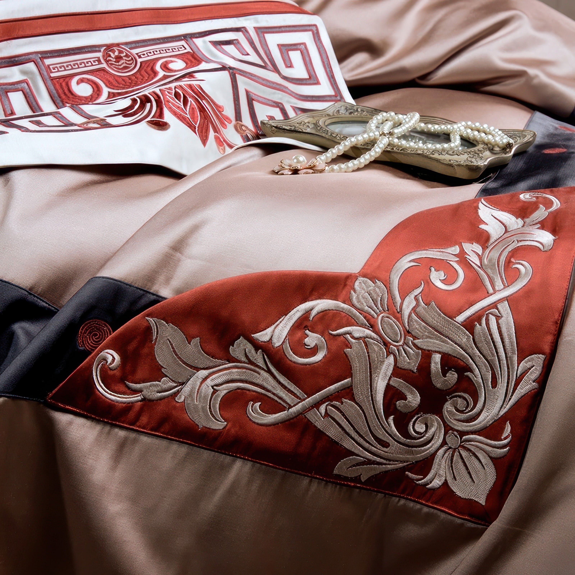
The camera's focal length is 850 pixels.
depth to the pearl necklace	0.884 m
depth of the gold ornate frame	0.863 m
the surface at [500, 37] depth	1.146 m
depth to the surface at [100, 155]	0.819 m
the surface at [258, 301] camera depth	0.682 m
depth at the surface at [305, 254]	0.696 m
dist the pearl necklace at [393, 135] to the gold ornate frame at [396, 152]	0.030 m
